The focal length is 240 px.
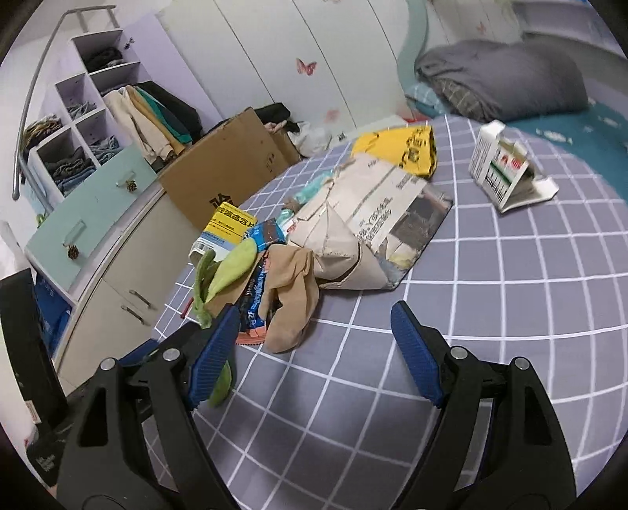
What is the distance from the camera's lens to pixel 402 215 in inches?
7.13

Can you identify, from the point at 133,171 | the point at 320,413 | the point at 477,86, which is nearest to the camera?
the point at 320,413

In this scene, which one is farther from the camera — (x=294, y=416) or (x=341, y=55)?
(x=341, y=55)

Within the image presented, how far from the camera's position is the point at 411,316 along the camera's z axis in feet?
0.315

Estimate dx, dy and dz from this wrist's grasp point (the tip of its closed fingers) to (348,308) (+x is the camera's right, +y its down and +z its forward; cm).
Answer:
(2.3, 1.1, 3.8)

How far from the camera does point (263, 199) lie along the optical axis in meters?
0.378

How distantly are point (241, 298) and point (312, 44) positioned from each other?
146.6 cm

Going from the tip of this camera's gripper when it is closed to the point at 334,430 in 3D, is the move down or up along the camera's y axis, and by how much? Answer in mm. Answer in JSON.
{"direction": "down", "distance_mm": 71}

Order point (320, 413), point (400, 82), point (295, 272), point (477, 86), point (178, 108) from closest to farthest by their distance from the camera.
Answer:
point (320, 413) → point (295, 272) → point (477, 86) → point (178, 108) → point (400, 82)

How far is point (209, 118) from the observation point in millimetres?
1291

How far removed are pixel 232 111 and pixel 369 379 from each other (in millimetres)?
1611

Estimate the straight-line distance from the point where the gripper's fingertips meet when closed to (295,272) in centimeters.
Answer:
4.0

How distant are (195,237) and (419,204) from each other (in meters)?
1.097

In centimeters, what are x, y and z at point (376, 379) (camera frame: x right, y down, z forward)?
(3.5, 8.0, 12.1)

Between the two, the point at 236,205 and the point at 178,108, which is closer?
the point at 236,205

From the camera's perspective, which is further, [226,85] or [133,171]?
[226,85]

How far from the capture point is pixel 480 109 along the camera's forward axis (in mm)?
664

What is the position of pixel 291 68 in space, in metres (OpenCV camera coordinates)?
(-0.141, -1.020, 1.162)

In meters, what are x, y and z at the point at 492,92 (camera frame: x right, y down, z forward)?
(0.682, -0.570, 0.602)

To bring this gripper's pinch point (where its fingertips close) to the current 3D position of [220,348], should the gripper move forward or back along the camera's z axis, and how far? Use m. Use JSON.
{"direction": "back", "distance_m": 0.044}

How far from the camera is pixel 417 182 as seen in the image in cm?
19.7

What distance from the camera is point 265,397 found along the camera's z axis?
0.141 m

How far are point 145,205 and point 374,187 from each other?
42.95 inches

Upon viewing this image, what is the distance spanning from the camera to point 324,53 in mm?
1091

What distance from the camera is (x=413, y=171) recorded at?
8.24 inches

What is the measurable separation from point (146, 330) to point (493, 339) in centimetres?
94.2

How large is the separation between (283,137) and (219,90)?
0.592 meters
